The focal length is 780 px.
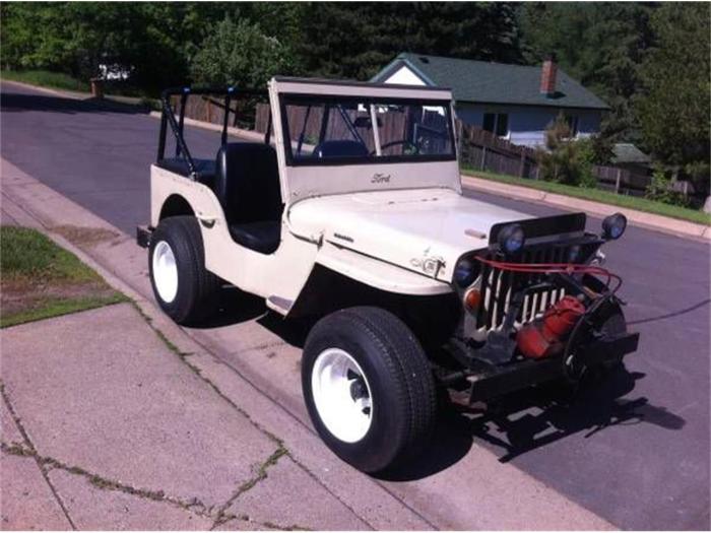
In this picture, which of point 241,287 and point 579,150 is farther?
point 579,150

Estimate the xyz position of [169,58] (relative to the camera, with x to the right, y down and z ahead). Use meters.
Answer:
(-10.60, -11.84, 44.22)

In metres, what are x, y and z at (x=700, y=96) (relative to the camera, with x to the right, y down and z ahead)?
(11.06, -5.44, 24.94)

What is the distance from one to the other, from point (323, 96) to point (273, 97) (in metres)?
0.37

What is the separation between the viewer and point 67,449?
3893mm

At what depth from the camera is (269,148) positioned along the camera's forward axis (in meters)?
5.66

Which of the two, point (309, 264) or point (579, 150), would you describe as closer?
point (309, 264)

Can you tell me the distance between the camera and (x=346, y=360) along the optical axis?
4008 millimetres

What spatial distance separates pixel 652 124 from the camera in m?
27.2

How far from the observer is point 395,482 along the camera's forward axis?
3.84 meters

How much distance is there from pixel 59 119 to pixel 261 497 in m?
22.6

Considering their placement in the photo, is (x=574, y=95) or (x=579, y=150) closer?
(x=579, y=150)

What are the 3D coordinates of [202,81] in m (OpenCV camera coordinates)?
(-7.06, -8.53, 35.91)

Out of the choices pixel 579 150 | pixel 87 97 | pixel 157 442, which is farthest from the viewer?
pixel 87 97

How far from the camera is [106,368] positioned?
494 centimetres

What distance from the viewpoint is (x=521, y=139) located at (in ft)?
124

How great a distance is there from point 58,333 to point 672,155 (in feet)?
88.2

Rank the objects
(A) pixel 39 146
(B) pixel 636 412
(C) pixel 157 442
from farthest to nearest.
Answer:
(A) pixel 39 146
(B) pixel 636 412
(C) pixel 157 442

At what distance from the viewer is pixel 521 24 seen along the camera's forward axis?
6091cm

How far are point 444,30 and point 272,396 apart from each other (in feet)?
134

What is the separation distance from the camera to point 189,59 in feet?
140

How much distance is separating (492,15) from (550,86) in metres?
11.1

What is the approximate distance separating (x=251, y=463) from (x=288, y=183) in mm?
1713
